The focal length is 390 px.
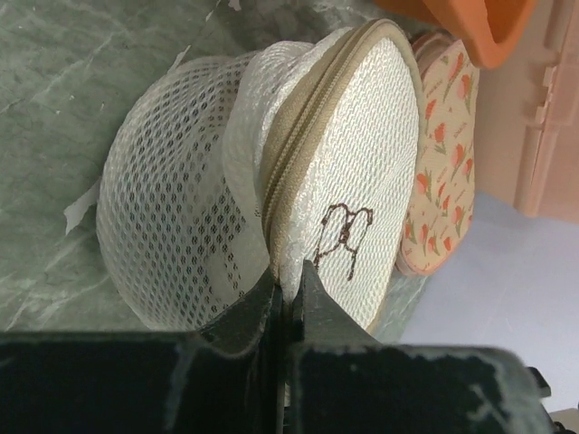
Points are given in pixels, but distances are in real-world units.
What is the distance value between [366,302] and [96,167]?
0.157 meters

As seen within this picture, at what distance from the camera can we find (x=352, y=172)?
0.520ft

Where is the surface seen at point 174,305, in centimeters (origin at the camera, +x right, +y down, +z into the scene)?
(-5.0, 3.8, 17.3)

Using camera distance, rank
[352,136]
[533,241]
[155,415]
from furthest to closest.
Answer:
[533,241] > [352,136] > [155,415]

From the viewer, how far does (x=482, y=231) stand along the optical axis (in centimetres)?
72.0

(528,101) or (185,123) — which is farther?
(528,101)

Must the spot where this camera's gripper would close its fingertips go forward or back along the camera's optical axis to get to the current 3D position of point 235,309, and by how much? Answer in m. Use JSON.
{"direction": "back", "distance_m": 0.055}

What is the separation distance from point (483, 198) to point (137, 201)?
72.5 cm

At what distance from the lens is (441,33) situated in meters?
0.355

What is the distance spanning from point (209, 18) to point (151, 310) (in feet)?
0.508

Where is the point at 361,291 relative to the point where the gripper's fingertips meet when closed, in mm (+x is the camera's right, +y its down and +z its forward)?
(36, 21, 57)

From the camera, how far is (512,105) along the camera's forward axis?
1.444ft

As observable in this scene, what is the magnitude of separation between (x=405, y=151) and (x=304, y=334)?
144 millimetres

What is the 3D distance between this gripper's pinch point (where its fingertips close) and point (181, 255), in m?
0.048

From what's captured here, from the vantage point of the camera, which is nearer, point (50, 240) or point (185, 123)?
point (185, 123)

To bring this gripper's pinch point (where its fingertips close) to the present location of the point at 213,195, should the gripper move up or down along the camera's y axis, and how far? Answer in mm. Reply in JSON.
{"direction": "up", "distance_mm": 26}

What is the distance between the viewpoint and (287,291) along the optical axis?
0.110 metres

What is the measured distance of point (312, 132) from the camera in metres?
0.116

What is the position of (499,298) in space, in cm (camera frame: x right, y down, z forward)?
(37.1, 14.4, 66.4)

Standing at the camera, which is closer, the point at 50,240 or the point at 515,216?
the point at 50,240

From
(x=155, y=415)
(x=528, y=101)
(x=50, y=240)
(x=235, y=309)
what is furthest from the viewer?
(x=528, y=101)

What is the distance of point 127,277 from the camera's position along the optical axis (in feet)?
0.598

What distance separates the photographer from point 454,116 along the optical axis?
422mm

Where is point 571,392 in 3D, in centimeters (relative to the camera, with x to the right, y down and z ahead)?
(43.3, 27.0, 56.8)

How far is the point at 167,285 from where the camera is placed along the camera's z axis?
0.171m

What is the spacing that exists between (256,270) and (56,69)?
0.123m

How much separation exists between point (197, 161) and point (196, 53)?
0.302 feet
